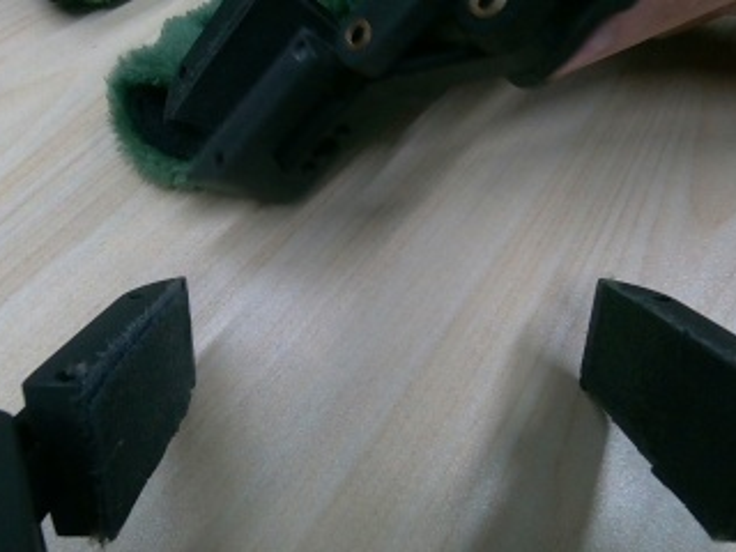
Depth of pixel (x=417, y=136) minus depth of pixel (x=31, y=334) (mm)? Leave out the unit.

31

